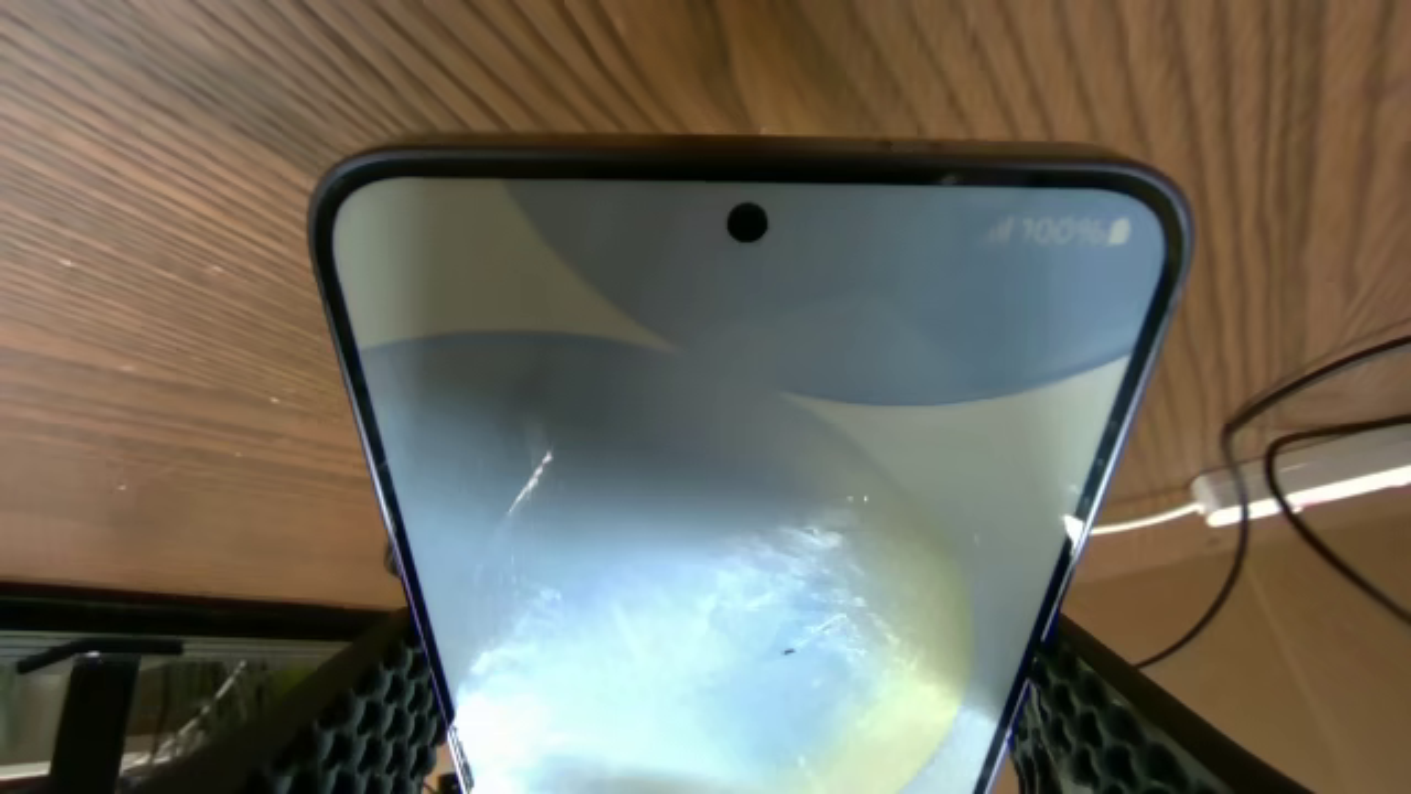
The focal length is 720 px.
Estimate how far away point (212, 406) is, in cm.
19.3
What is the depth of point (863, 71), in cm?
12.5
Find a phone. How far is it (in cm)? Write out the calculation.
Location: (746, 367)
Endpoints: (371, 466), (1112, 466)
Span in the image = 1112 - 371 = 741 px
Actual span ≈ 7.8 cm
Depth = focal length · actual span / span in the image = 720 · 7.8 / 741 = 7.6 cm
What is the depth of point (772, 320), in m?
0.067
